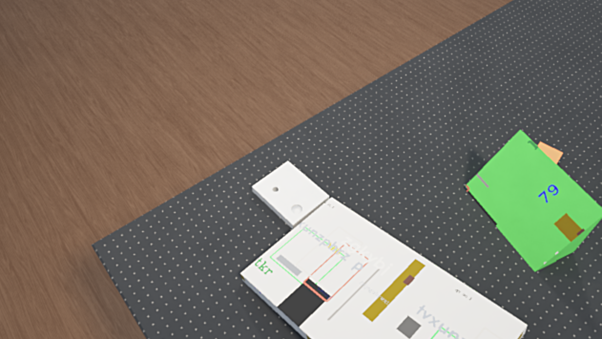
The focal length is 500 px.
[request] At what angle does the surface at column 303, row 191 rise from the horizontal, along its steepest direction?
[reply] approx. 0 degrees
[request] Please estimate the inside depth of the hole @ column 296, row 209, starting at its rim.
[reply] approx. 0.3 centimeters
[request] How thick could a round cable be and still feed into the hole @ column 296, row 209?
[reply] approx. 1.2 centimeters
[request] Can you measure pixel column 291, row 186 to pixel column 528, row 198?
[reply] approx. 24.4 centimeters
